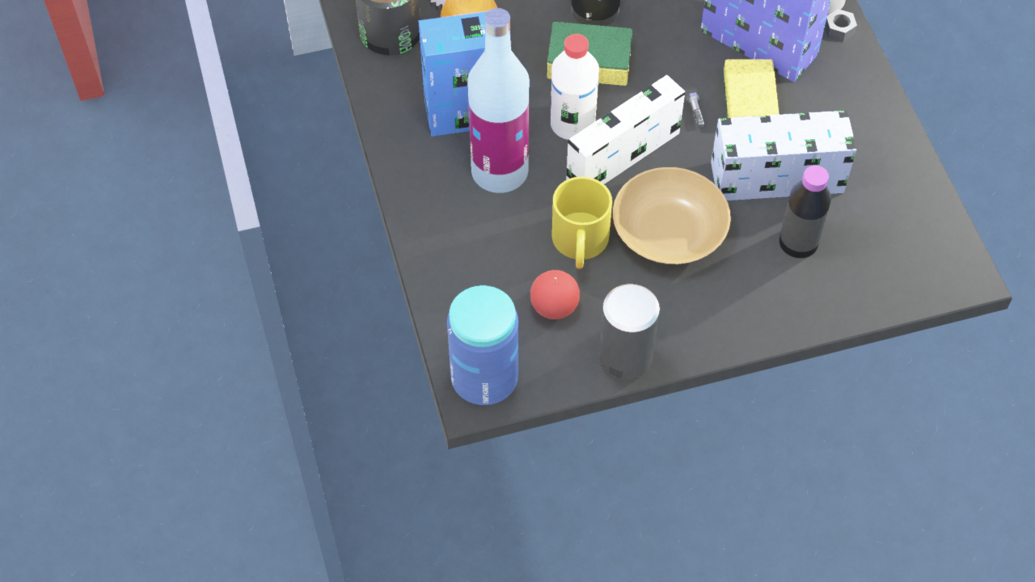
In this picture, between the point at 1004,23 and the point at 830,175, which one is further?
the point at 1004,23

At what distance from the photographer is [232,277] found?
3.029 m

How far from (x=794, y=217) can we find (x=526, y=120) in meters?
0.357

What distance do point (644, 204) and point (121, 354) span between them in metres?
1.229

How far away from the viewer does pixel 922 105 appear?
10.651 ft

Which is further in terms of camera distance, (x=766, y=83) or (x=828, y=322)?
(x=766, y=83)

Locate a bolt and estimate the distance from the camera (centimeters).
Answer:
(695, 108), 219.9 centimeters

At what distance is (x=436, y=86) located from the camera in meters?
2.102

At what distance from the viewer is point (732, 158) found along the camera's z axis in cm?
205.2

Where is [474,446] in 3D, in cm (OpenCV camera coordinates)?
(-7.6, 27.3, 284.2)

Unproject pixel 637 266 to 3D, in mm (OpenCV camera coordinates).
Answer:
(154, -32, 2078)

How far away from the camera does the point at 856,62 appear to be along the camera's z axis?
2258mm

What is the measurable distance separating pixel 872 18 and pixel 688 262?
5.001ft

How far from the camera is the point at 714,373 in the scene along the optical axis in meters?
1.999

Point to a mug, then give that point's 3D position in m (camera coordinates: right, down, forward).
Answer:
(581, 218), at (0.084, -0.094, 2.113)

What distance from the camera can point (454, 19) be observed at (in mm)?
2079

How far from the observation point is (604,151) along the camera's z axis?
208.1cm

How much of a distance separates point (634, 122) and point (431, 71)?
0.269m
